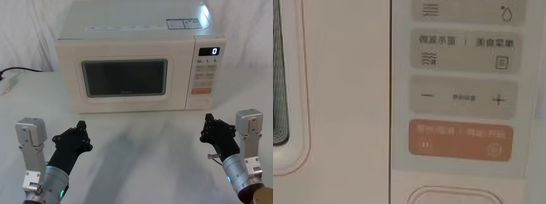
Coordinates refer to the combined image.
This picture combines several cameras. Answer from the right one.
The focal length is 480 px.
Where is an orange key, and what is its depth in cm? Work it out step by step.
Location: (461, 141)
Endpoints: (409, 136), (511, 143)
Apparent span = sqrt((511 - 409)^2 + (143 - 136)^2) = 102 px
True span: about 5.8 cm
Distance = focal length * true span / apparent span = 480 * 5.8 / 102 = 27.3 cm
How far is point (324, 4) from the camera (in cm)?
25.8
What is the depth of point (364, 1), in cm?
25.4
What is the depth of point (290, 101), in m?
0.284
